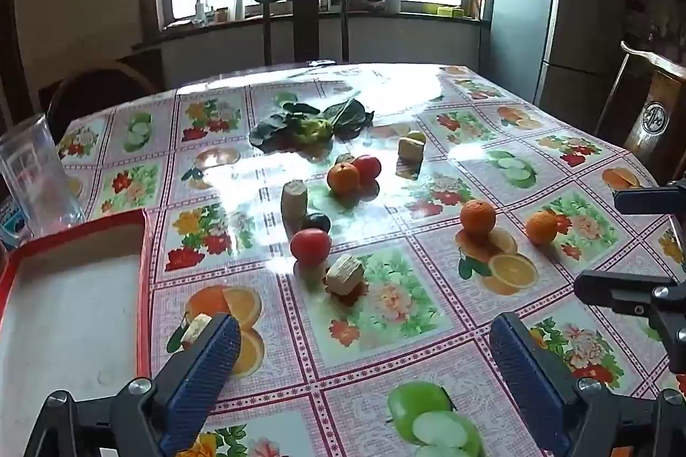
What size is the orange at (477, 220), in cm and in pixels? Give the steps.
Actual size ≈ 3.4 cm
Edge pixels: (475, 235), (480, 200)
Size in pixels = √((480 − 475)² + (235 − 200)²) = 35 px
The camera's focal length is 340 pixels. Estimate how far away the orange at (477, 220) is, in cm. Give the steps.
Depth = focal length × actual size ÷ size in pixels = 340 × 3.4 ÷ 35 = 33.0 cm
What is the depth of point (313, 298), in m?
0.26
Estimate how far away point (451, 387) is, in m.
0.20
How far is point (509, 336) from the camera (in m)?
0.10
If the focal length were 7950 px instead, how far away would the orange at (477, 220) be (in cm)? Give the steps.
Depth = focal length × actual size ÷ size in pixels = 7950 × 3.4 ÷ 35 = 772.3 cm
